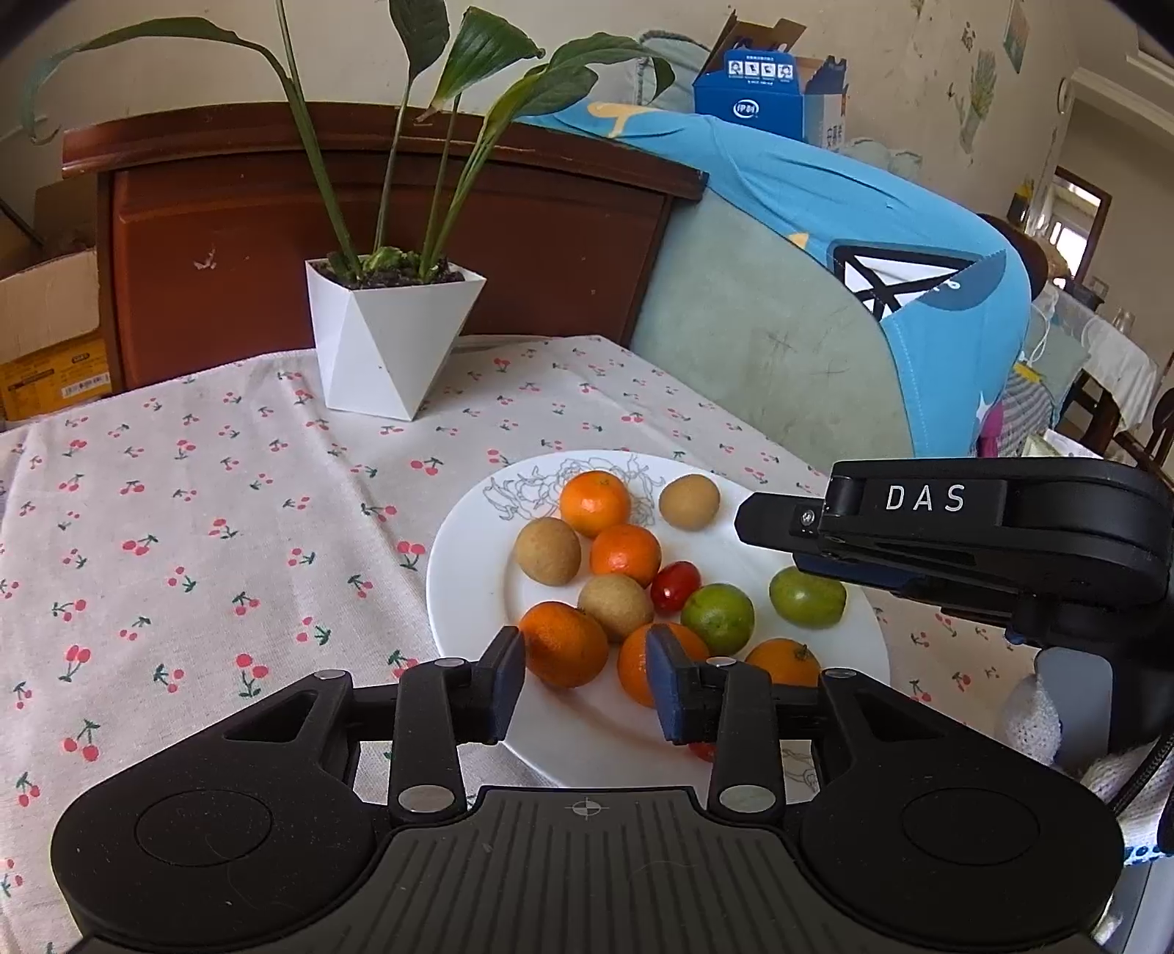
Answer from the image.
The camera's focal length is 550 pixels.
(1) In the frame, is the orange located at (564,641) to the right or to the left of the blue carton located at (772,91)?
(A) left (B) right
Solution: A
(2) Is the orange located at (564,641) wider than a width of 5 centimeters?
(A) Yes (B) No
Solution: B
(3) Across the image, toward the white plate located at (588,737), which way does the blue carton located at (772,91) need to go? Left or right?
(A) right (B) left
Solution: B
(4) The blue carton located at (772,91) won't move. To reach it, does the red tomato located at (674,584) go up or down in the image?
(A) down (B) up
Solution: B
